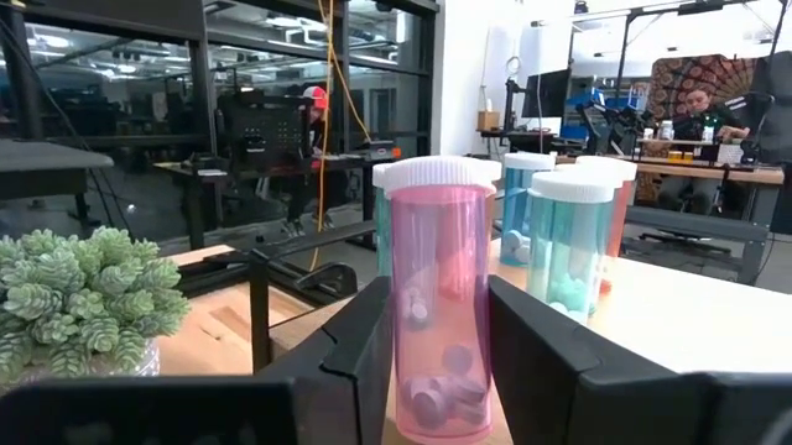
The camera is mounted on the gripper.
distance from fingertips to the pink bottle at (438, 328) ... 20 millimetres
